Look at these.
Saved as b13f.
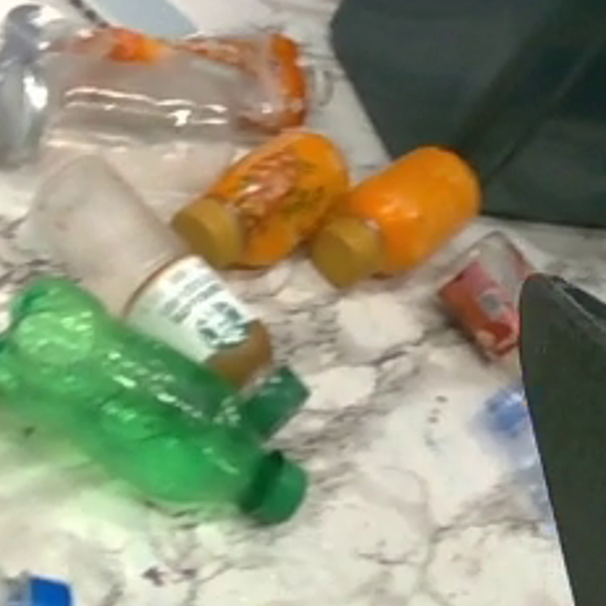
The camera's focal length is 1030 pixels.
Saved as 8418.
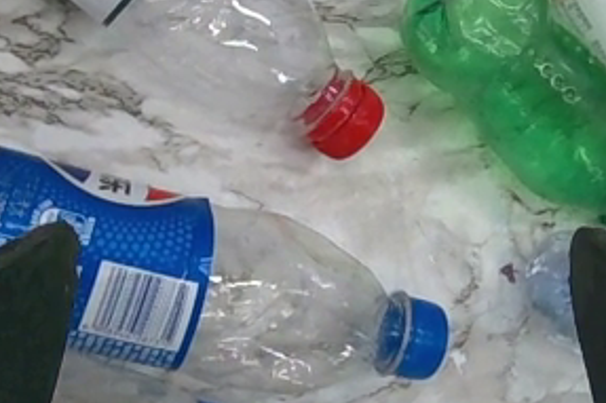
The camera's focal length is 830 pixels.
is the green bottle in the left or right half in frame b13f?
left
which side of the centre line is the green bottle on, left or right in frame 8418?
right
